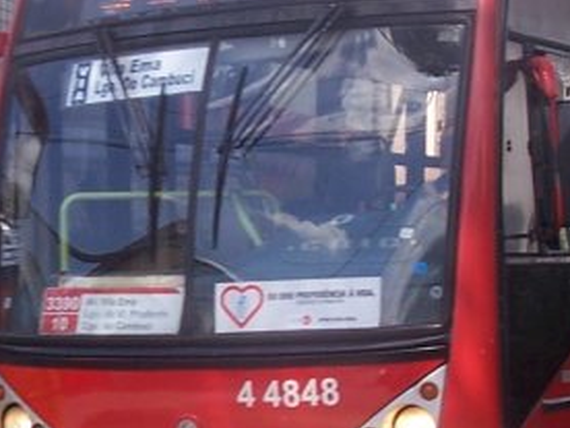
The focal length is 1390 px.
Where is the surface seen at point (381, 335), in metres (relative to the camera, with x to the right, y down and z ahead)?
(0.36, 0.46, 5.23)

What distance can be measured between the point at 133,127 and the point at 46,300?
83 cm

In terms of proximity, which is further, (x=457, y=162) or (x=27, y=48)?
(x=27, y=48)

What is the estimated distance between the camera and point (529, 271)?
17.9 ft

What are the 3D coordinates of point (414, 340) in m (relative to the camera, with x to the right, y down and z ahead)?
(0.48, 0.47, 5.19)

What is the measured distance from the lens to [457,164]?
208 inches

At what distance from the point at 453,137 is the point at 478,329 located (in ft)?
2.47

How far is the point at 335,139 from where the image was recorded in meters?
5.50

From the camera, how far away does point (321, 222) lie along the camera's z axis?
5442mm

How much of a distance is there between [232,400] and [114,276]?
2.55 ft

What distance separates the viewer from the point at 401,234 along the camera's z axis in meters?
5.33

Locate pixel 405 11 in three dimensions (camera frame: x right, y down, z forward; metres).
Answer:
(0.48, -0.80, 5.52)

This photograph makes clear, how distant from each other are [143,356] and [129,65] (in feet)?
4.13

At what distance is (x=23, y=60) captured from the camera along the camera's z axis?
20.9 ft

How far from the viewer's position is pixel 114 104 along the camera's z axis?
601 centimetres

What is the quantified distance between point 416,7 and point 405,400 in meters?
1.56

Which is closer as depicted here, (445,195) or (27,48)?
(445,195)

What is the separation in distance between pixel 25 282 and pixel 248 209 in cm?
116

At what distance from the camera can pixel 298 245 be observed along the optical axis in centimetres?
545

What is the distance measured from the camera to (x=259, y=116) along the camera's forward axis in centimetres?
565
